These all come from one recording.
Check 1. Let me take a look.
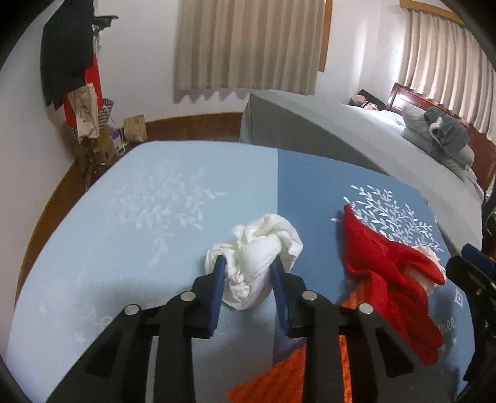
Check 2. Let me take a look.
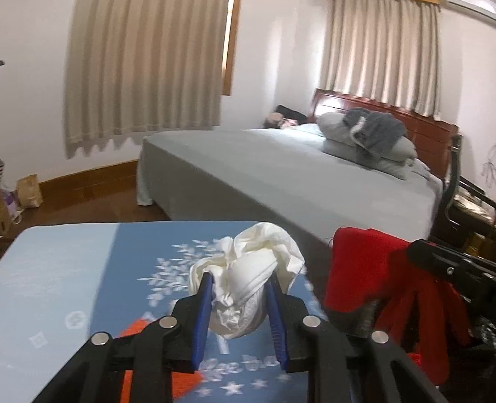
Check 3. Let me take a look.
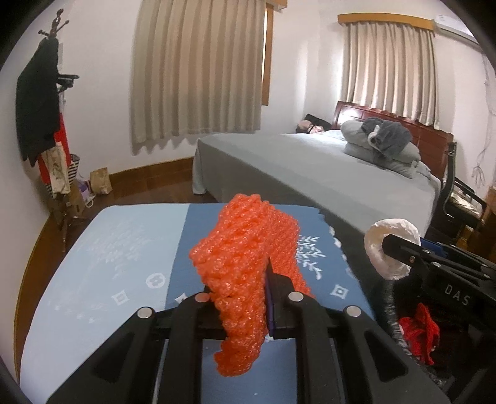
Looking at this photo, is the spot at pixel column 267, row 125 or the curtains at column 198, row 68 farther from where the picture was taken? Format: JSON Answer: {"estimate": "spot at pixel column 267, row 125"}
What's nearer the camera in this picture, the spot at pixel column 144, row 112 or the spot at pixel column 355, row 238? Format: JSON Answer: {"estimate": "spot at pixel column 355, row 238"}
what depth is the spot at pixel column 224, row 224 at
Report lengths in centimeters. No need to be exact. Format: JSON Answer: {"estimate_cm": 10}
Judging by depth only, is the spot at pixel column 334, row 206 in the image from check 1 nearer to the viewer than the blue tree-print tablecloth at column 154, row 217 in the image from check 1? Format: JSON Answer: {"estimate": false}
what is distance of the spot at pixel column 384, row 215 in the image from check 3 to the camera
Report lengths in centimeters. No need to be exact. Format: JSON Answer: {"estimate_cm": 53}
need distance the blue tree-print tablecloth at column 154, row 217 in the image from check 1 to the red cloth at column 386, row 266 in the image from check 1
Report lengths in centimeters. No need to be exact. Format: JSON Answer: {"estimate_cm": 22}
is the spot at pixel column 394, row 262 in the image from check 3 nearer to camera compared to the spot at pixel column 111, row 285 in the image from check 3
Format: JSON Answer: {"estimate": true}
